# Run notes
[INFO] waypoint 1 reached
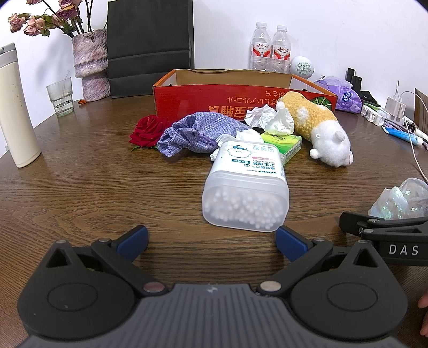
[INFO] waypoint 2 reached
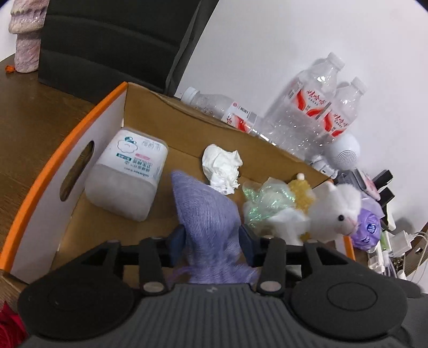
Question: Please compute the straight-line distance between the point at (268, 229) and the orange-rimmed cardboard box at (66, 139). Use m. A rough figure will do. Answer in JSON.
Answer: {"result_m": 0.20}

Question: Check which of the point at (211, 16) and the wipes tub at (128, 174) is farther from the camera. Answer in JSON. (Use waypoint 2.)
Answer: {"result": "point at (211, 16)"}

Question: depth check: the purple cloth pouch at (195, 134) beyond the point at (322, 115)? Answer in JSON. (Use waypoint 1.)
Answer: {"result": false}

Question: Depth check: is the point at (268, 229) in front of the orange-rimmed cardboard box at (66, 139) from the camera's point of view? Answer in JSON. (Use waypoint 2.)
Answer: {"result": false}

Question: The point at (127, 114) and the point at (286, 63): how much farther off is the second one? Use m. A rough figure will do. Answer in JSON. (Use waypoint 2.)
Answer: {"result_m": 0.06}

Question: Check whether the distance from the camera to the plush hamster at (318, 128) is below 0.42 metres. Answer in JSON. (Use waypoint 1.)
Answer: {"result": true}

